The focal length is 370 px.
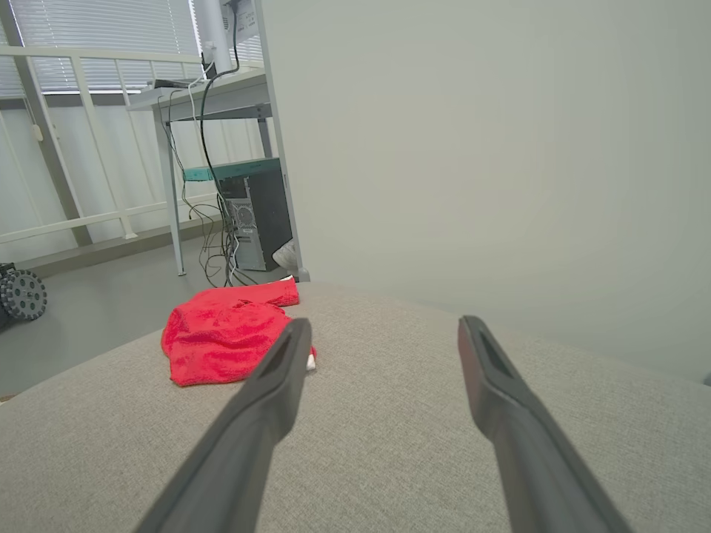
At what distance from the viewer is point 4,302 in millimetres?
1417

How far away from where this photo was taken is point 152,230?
7.623 ft

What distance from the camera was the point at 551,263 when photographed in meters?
0.599

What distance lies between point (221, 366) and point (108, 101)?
229.3 cm

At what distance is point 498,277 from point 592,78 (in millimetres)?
336

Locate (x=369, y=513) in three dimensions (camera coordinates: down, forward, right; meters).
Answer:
(0.146, 0.204, 0.008)

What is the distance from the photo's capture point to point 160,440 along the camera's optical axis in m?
0.292

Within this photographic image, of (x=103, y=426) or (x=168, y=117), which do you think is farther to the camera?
(x=168, y=117)

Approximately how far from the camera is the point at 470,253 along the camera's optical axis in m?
0.695

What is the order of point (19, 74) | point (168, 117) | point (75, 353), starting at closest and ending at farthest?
point (75, 353), point (168, 117), point (19, 74)

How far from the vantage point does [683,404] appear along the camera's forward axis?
10.34 inches

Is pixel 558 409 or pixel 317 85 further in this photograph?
pixel 317 85

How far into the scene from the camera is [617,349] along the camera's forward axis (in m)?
0.560

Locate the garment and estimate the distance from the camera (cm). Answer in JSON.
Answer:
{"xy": [224, 336], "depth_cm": 38.3}

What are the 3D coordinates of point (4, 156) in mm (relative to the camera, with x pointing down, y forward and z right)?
(-526, 1840, -1682)

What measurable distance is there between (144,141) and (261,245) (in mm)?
1160

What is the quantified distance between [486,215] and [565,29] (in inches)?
11.22

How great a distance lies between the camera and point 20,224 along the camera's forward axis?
190.8 centimetres
